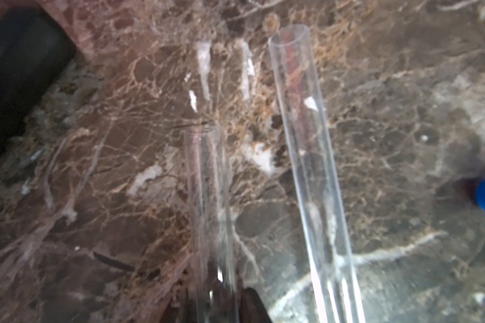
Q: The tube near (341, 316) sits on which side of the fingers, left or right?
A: right
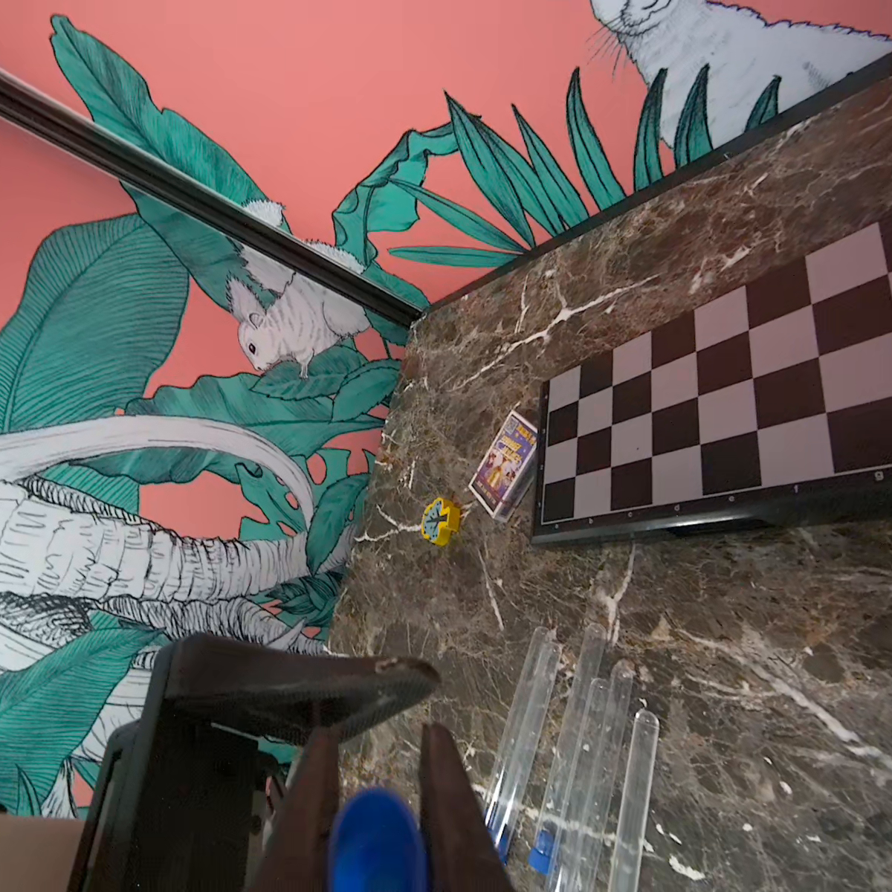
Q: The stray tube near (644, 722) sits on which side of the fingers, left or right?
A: right
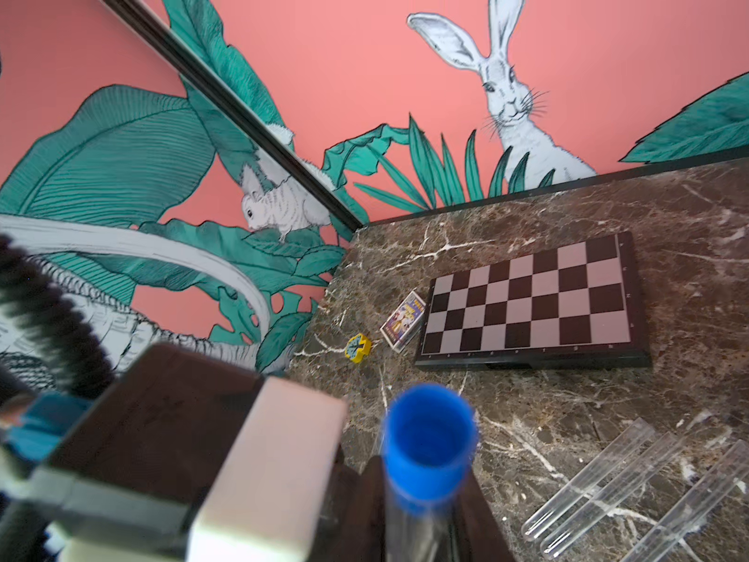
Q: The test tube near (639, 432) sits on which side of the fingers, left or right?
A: right
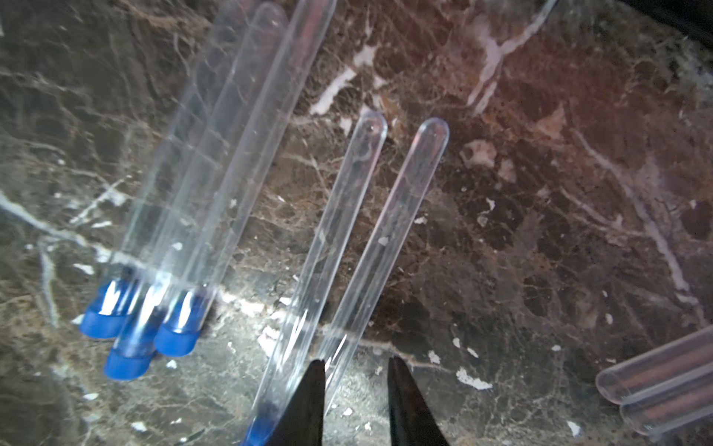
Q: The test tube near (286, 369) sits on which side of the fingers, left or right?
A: left
